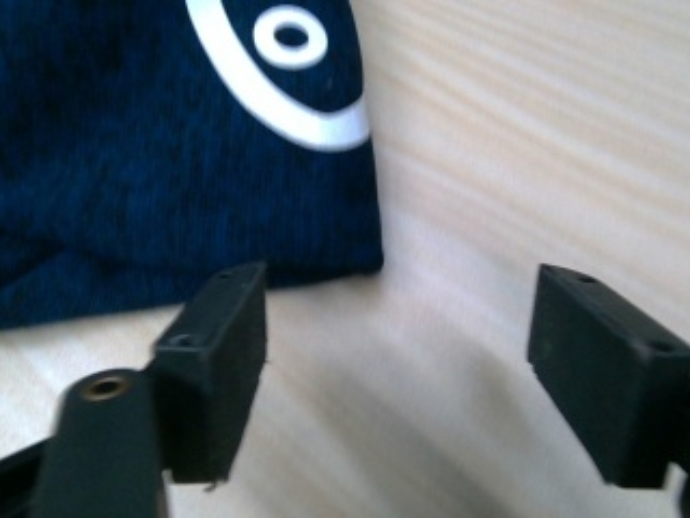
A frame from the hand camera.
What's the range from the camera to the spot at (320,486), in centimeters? Around 11.1 centimeters.
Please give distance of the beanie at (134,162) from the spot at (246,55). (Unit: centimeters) Just about 4.4 centimeters.
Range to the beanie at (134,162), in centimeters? That's 12.5 centimeters.
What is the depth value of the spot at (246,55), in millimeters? Roughly 135 millimeters from the viewpoint.
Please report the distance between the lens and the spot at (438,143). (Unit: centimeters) Estimated at 15.1 centimeters.
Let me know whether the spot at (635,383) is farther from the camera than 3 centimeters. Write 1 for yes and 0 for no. 1
